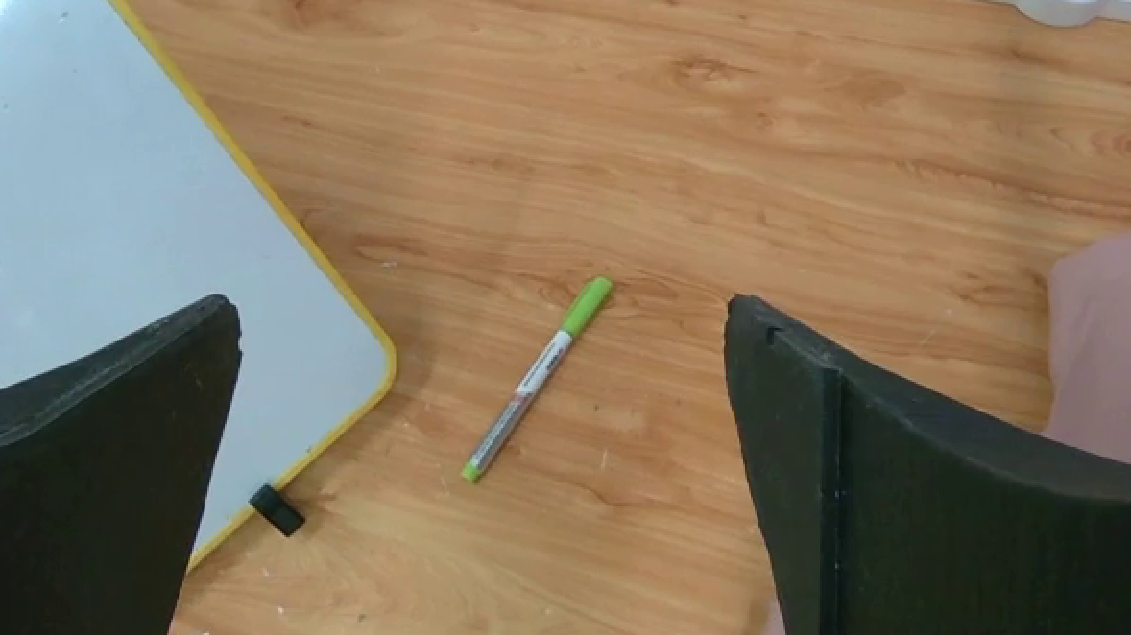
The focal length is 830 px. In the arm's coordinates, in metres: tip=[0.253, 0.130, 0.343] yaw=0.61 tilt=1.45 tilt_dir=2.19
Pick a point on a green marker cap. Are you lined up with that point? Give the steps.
Green marker cap: at (596, 290)
Spot straight below the gripper: (563, 594)
Offset right in the image ~ 0.025 m
Offset up in the image ~ 0.165 m
Image right, in the arm's axes = (cos(yaw), sin(yaw)) = (cos(0.61), sin(0.61)) = (0.820, 0.573)
Image up, in the arm's axes = (-sin(yaw), cos(yaw)) = (-0.573, 0.820)
Move = offset right * image right + offset up * image up = 0.025 * (0.820, 0.573) + 0.165 * (-0.573, 0.820) = (-0.074, 0.150) m
Target = tip + move = (0.253, 0.130) + (-0.074, 0.150) = (0.179, 0.280) m
Distance to move = sqrt((-0.074)**2 + 0.150**2) = 0.167 m
Lined up (within 0.02 m)? 0.167 >= 0.02, so no
